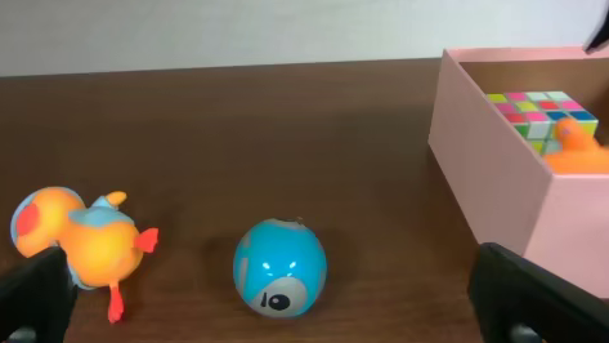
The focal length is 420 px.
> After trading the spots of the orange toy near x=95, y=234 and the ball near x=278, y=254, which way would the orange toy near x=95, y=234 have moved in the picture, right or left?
right
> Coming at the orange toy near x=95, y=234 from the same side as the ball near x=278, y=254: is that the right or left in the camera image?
right
